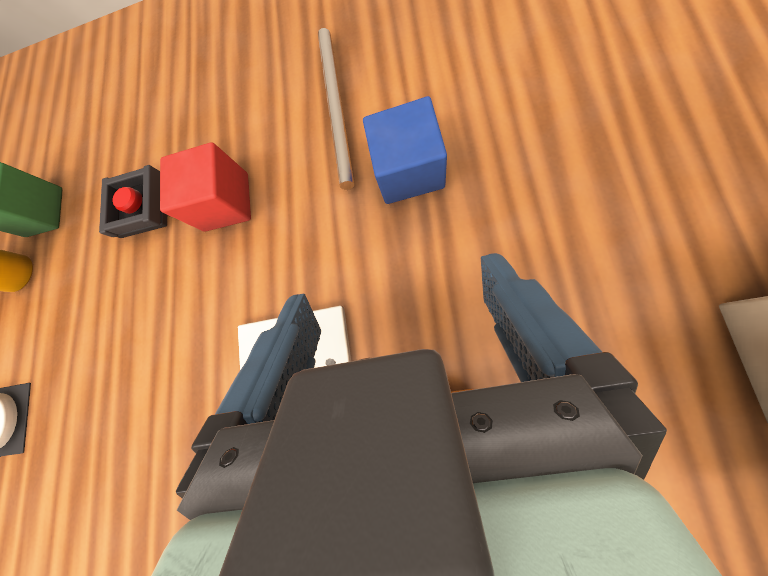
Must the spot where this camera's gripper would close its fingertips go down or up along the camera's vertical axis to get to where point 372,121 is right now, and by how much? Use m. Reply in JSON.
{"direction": "up", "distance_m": 0.136}

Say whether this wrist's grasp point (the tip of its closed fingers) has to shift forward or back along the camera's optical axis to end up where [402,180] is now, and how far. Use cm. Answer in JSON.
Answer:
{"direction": "forward", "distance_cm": 6.9}

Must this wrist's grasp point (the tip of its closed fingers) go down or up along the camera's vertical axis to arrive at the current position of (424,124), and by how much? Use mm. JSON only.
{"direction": "up", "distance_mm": 128}

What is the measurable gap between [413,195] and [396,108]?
0.222ft

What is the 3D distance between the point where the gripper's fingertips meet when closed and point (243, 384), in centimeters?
8.4

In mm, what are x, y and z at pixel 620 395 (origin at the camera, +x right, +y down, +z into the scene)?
(58, 27, 70)

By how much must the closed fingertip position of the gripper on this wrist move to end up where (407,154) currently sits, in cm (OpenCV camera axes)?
(1.2, -10.5, 5.6)

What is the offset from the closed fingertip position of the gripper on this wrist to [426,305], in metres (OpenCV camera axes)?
(0.030, 0.010, 0.081)

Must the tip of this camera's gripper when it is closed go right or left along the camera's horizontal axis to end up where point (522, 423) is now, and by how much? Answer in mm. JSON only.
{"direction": "right", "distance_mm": 23}

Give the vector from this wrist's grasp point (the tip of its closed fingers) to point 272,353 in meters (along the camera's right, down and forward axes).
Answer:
(-0.052, 0.022, -0.041)

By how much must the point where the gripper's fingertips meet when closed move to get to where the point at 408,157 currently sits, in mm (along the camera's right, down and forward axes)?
(12, -102, 55)

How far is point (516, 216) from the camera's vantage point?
0.24 meters

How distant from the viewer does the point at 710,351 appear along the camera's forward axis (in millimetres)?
198

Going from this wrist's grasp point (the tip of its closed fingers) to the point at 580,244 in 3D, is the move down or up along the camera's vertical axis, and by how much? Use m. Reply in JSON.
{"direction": "up", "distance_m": 0.039}

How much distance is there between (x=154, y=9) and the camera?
0.37 metres

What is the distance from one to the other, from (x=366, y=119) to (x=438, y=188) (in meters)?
0.08

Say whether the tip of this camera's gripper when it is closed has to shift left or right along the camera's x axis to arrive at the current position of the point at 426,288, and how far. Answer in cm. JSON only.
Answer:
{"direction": "right", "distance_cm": 3.0}

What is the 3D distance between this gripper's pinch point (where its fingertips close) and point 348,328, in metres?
0.10

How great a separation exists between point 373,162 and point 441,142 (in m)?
0.05

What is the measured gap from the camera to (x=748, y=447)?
0.18m
